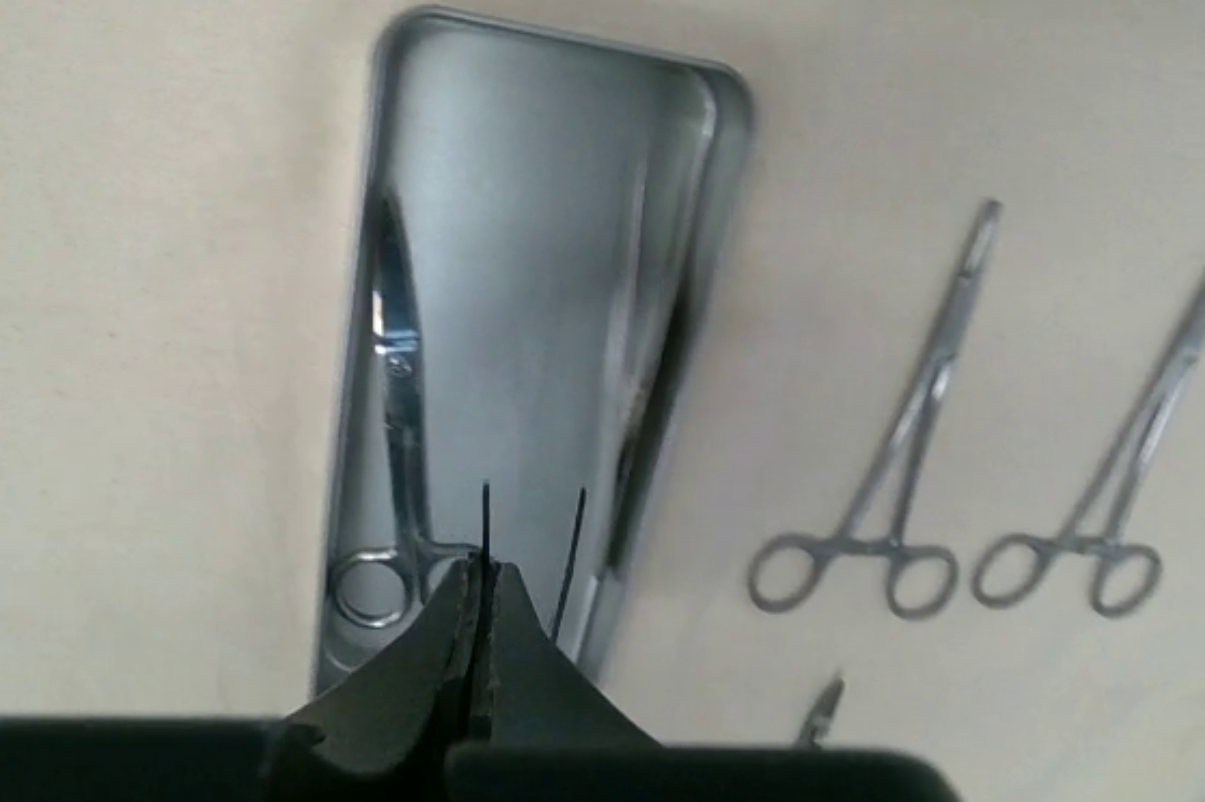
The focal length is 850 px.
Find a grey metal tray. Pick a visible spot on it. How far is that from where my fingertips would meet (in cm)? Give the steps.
Where the fingertips would meet: pixel (486, 578), depth ≈ 14.9 cm
Grey metal tray: pixel (559, 171), depth ≈ 21.8 cm
Ahead = object depth - fingertip depth = 21.8 - 14.9 = 6.9 cm
Right of the fingertips ≈ 1.6 cm
Down from the fingertips ≈ -9.7 cm
Total distance = sqrt(ahead^2 + right^2 + down^2) = sqrt(6.9^2 + 1.6^2 + (-9.7)^2) = 12.0 cm
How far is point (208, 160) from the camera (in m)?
0.208
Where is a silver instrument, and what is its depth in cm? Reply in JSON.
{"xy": [919, 412], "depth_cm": 26.0}
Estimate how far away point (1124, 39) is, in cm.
21.7
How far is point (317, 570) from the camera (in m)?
0.262
